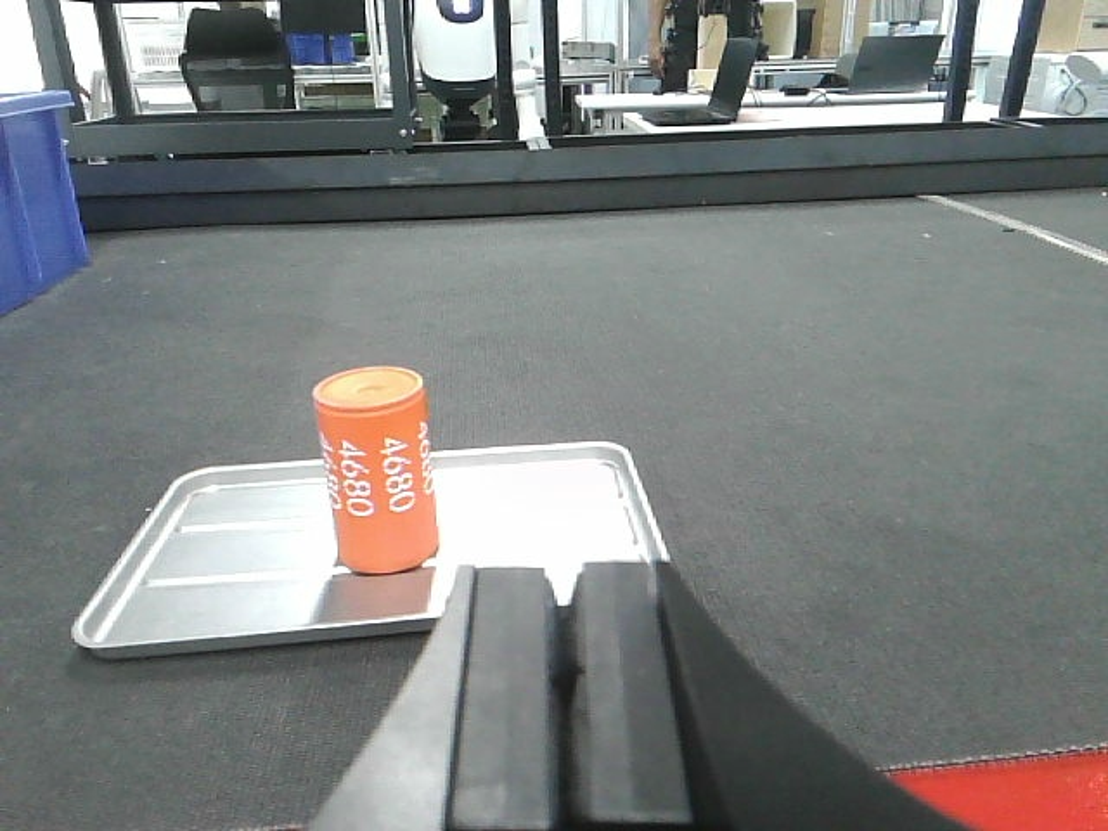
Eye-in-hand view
**Question:** If the orange capacitor gets towed away from the middle of the image, which side goes last, left or right?
**Answer:** right

**Question:** If someone blew on the silver tray at 229,566 from the side facing the middle of the photo, which way would it drift in the image, right or left?
**Answer:** left

**Question:** To blur out the orange capacitor for privacy, which half of the image can stay sharp, right or left?
**Answer:** right

